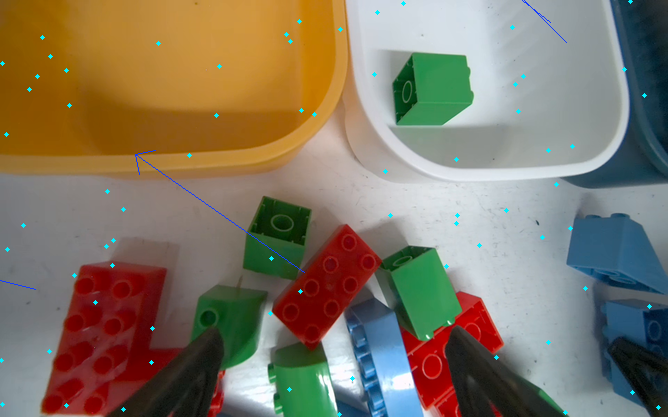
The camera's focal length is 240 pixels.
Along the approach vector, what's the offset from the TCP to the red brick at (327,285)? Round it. roughly 4 centimetres
